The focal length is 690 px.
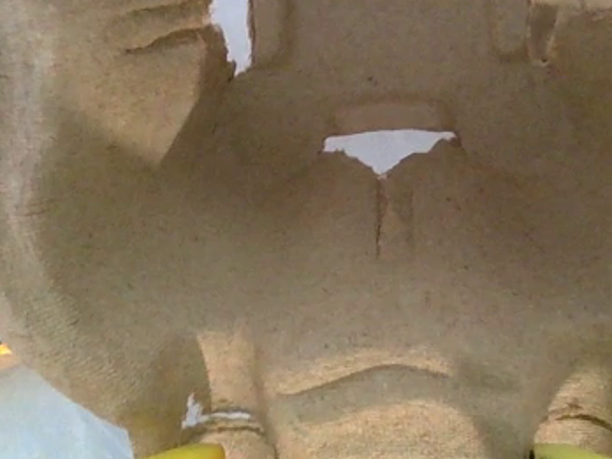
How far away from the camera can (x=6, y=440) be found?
1.675 feet

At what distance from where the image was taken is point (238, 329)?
0.283 feet

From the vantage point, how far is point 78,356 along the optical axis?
0.274 feet

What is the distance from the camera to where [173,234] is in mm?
89

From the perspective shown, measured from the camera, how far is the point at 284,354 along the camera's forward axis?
8.4cm

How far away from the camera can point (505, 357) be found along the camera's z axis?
3.23 inches

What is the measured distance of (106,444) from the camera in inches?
18.66

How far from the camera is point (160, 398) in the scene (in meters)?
0.087

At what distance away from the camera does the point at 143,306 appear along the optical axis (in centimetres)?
8.5
